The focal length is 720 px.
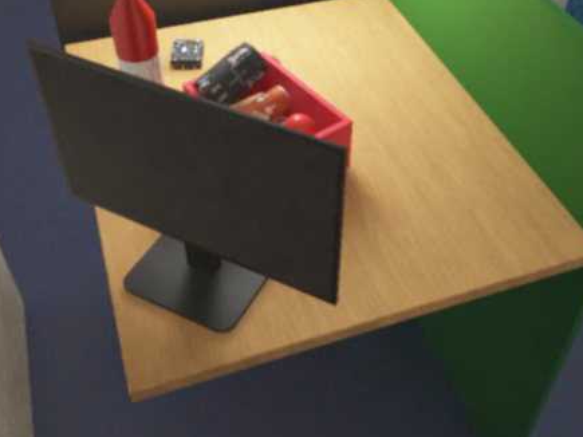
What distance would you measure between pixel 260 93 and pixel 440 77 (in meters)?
0.44

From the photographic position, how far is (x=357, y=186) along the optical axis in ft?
4.62

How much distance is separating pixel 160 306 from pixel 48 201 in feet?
5.33

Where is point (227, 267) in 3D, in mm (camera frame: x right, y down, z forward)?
(-111, 84, 1261)

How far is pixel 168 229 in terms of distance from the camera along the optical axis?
3.937ft

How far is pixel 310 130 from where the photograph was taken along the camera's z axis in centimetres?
136.9

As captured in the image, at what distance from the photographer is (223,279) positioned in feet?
4.08

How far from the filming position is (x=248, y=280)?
1241 mm

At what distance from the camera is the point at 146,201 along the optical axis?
3.852ft

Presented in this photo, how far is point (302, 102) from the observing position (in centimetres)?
146.3

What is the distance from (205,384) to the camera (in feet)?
7.10

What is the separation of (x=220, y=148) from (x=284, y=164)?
0.10 m

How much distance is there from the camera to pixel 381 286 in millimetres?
1243

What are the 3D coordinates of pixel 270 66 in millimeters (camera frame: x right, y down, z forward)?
(-46, -323, 1505)

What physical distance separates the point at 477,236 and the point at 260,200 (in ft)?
1.60

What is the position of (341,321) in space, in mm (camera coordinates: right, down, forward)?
(82, 168, 1195)
